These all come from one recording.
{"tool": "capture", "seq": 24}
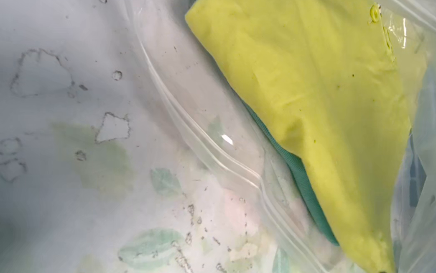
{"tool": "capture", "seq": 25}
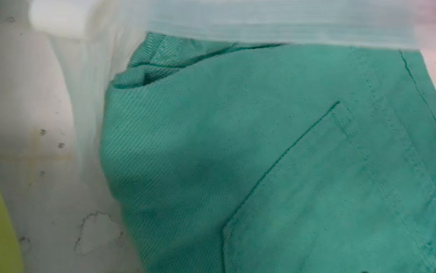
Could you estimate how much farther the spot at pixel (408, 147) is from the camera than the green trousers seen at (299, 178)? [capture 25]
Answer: 3.1 cm
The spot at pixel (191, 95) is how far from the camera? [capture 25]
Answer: 15.2 cm
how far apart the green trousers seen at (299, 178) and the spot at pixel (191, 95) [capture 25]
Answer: 7.9 cm
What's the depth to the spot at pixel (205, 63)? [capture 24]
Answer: 18.8 cm
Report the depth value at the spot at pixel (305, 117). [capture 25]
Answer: 17.9 cm
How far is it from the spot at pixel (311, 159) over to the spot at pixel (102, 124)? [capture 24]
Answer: 12.9 cm
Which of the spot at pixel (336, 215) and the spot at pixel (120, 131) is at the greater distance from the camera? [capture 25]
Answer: the spot at pixel (336, 215)
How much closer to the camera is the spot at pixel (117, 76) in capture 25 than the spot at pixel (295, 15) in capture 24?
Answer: 3.3 cm
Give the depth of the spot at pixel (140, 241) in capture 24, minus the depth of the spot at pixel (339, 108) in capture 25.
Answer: -3.2 cm
